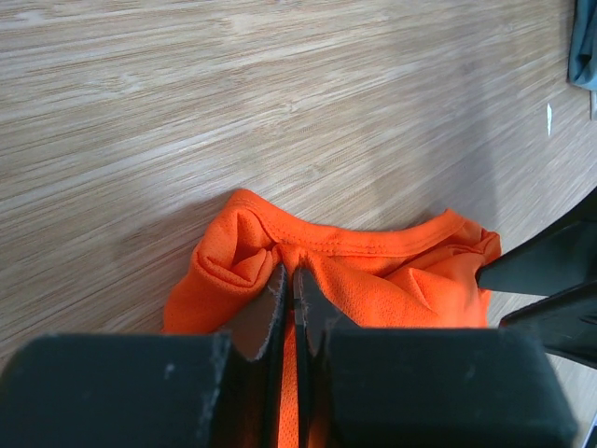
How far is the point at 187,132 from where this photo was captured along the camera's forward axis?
123 mm

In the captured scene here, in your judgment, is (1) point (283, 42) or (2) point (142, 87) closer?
(2) point (142, 87)

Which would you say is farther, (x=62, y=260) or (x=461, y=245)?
(x=461, y=245)

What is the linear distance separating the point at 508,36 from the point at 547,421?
1.006ft

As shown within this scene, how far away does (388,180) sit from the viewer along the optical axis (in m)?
0.192

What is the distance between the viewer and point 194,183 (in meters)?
0.126

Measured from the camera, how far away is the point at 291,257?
14.2 centimetres

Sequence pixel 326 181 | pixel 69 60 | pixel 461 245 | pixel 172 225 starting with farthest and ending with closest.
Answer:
pixel 461 245, pixel 326 181, pixel 172 225, pixel 69 60

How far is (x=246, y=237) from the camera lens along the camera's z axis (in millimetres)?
134

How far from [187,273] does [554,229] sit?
199 mm

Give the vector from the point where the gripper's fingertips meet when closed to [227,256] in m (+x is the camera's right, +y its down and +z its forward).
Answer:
(-0.022, -0.008, -0.022)

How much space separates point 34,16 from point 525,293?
0.258m

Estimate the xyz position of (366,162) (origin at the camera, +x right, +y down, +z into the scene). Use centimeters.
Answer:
(3.3, -3.1, 17.9)

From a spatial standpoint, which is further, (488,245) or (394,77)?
(488,245)

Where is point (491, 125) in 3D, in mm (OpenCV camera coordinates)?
(136, -71, 257)

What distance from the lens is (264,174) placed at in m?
0.143

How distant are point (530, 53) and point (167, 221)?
31.1 centimetres

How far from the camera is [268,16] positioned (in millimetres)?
137

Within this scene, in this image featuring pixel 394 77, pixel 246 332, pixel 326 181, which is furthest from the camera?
pixel 394 77

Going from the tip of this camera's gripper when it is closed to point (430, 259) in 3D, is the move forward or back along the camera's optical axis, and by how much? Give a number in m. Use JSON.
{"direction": "forward", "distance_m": 0.046}

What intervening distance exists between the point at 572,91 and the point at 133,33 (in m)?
0.408

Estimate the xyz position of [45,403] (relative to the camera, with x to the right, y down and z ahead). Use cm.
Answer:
(-2.1, 1.4, 3.0)

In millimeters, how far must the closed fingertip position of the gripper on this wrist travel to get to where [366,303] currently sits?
34

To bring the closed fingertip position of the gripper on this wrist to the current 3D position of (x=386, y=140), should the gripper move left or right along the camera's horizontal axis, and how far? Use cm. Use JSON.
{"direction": "right", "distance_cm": 4.8}

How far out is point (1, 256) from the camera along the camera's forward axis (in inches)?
3.74

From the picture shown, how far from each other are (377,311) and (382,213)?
59mm

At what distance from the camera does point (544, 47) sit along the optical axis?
0.991ft
